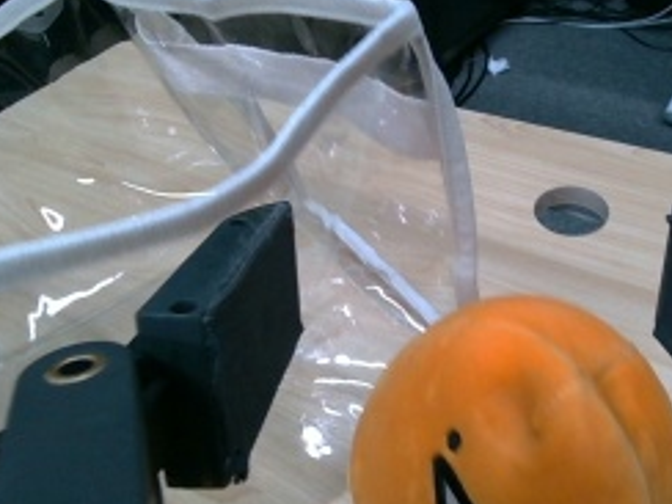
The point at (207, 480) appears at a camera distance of 3 in.
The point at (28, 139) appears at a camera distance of 23 in.
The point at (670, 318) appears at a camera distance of 4 in.
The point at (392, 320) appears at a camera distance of 14 in.
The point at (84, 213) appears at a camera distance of 19 in.
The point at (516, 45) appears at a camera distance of 70 in.
